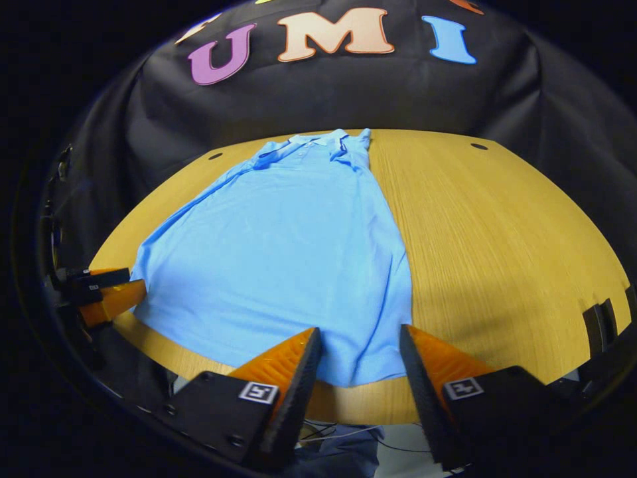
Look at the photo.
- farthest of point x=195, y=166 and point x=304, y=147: point x=195, y=166
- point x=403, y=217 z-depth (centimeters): 24
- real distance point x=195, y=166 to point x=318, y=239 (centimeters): 63
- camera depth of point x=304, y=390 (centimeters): 8
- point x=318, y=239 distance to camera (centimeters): 24
